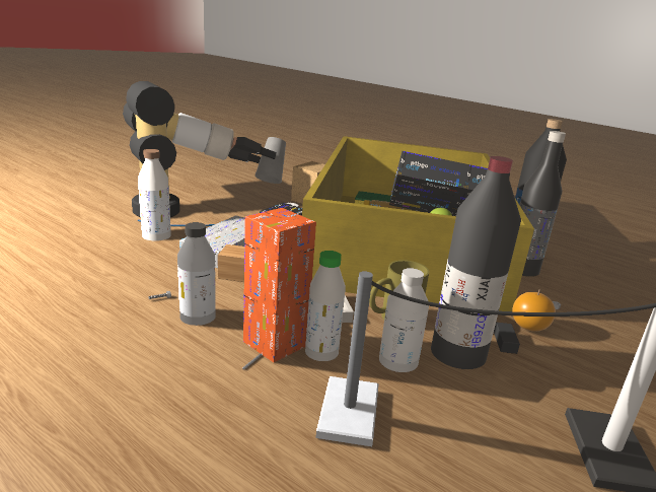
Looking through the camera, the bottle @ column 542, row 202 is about 103.8 centimeters away.
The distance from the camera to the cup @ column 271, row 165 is 134.2 centimeters.
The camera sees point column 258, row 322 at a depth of 75.3 centimeters.
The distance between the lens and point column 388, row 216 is 90.2 centimeters.
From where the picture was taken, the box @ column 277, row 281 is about 69.9 centimeters away.
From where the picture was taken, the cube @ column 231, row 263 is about 96.2 centimeters away.
